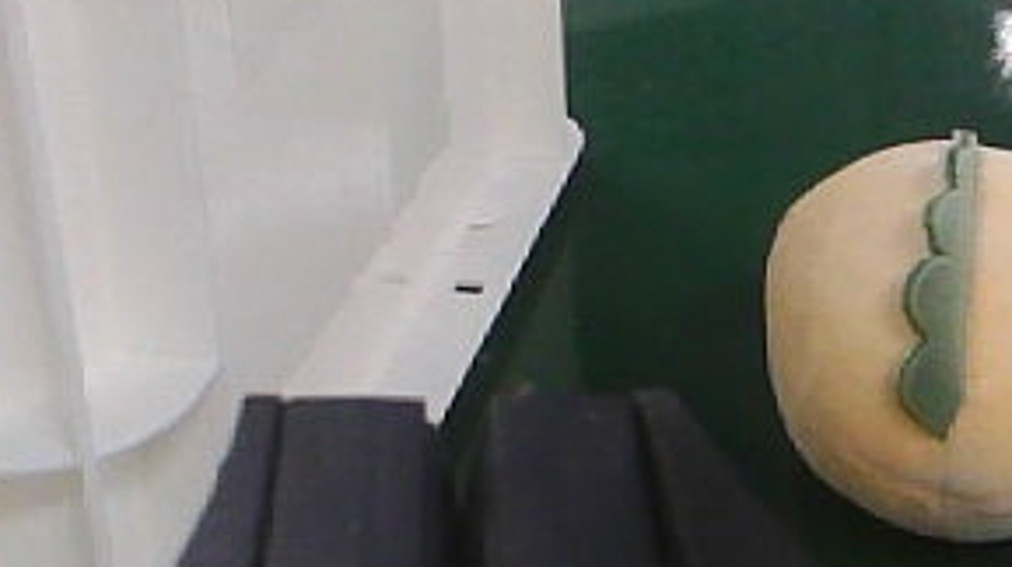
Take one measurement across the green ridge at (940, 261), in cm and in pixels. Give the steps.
Physical size ≈ 6.0 cm
Edges: (928, 431), (949, 138)
Size in the image = √((949 - 928)² + (431 - 138)²) = 294 px
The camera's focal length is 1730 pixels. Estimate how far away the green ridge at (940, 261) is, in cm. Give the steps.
Depth = focal length × physical size / size in the image = 1730 × 6.0 / 294 = 35.3 cm
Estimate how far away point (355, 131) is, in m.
0.388
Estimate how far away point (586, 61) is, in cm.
58.9
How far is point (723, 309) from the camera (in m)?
0.442
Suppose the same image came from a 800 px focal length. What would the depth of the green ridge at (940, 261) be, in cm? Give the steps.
Depth = focal length × physical size / size in the image = 800 × 6.0 / 294 = 16.3 cm
